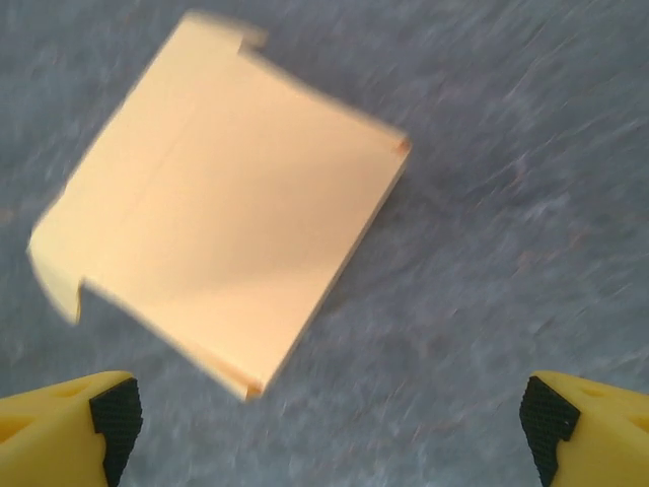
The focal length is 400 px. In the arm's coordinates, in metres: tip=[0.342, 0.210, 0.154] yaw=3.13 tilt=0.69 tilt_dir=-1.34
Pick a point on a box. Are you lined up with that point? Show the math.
Box: at (223, 233)
Spot straight below the gripper: (376, 353)
Error right in the picture: about -0.070 m
Error up in the picture: about 0.059 m
Picture right, in the arm's axes = (cos(yaw), sin(yaw)) = (cos(3.13), sin(3.13)) = (-1.000, 0.012)
Picture up, in the arm's axes = (-sin(yaw), cos(yaw)) = (-0.012, -1.000)
Move = error right * picture right + error up * picture up = -0.070 * (-1.000, 0.012) + 0.059 * (-0.012, -1.000) = (0.069, -0.060) m
Target = tip + move = (0.342, 0.210) + (0.069, -0.060) = (0.411, 0.150) m
Length of the move = sqrt(0.069^2 + (-0.060)^2) = 0.091 m
Lined up (within 0.02 m)? 0.091 >= 0.02, so no
